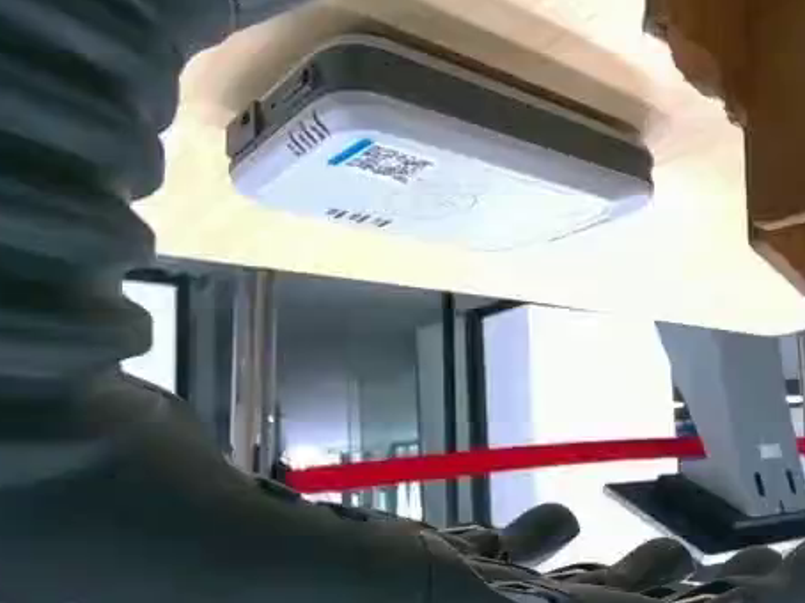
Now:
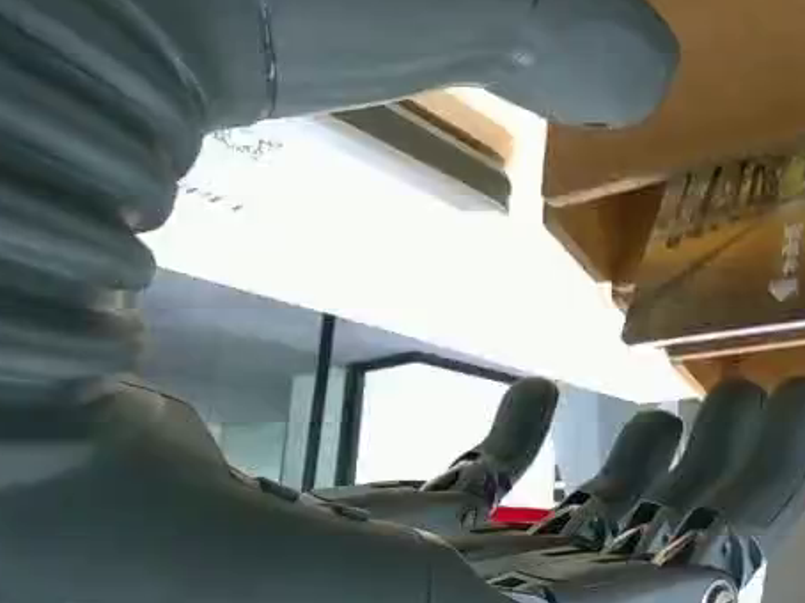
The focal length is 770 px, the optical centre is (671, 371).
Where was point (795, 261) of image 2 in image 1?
out of view
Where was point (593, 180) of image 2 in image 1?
out of view
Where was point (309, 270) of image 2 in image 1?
[447, 258]
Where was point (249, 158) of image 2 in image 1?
[397, 179]
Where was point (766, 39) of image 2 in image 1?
out of view
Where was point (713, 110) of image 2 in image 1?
out of view
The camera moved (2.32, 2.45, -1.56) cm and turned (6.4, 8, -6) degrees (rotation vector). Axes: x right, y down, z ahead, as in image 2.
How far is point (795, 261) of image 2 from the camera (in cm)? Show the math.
In image 1: out of view, so can't triangulate
Depth ≈ 11.4 cm
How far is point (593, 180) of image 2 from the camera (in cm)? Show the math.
In image 1: out of view, so can't triangulate
Depth ≈ 14.8 cm
